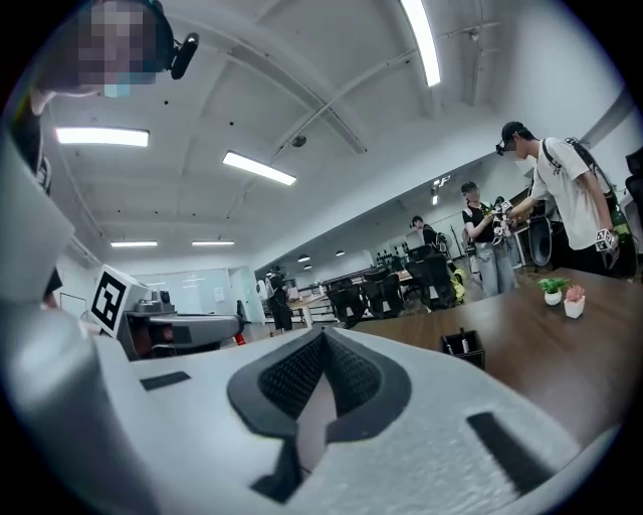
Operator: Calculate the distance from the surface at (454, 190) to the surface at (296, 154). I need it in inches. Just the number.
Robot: 203.5
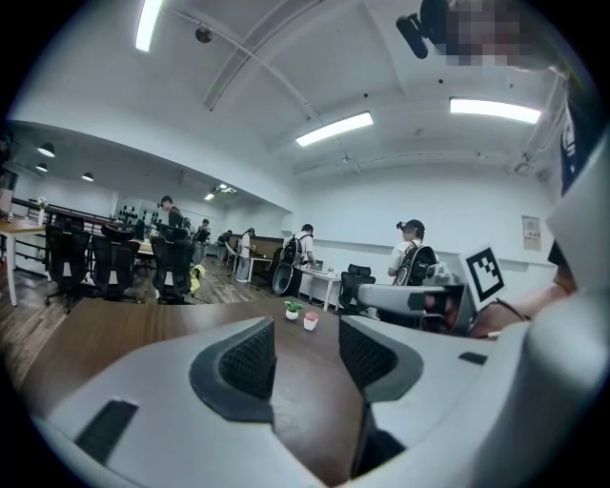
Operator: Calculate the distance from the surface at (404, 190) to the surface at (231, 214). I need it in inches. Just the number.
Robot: 241.9
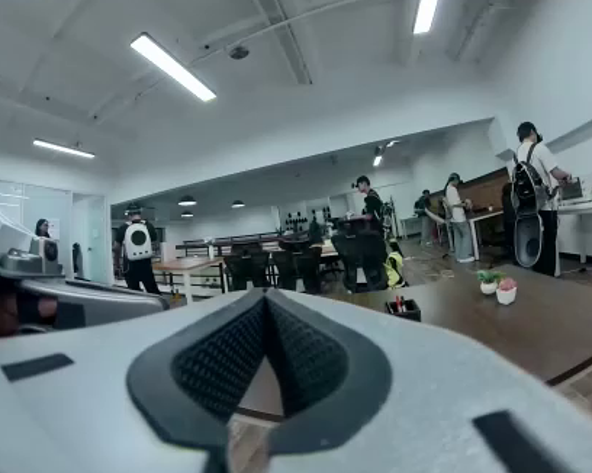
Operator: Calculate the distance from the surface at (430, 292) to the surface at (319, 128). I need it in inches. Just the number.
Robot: 113.9
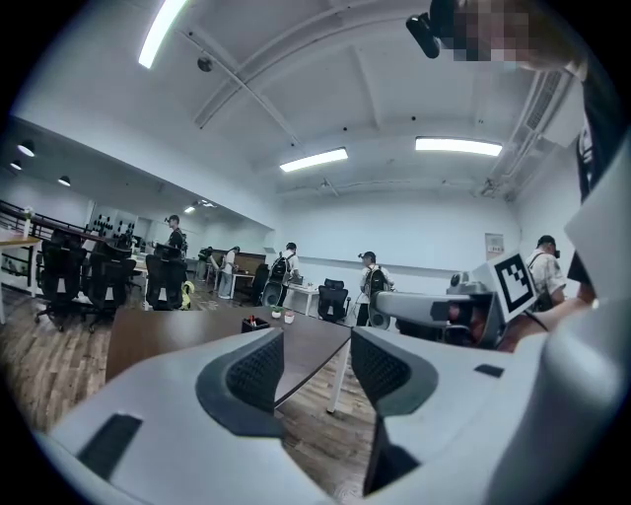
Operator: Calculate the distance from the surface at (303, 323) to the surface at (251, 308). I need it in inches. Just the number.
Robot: 17.7
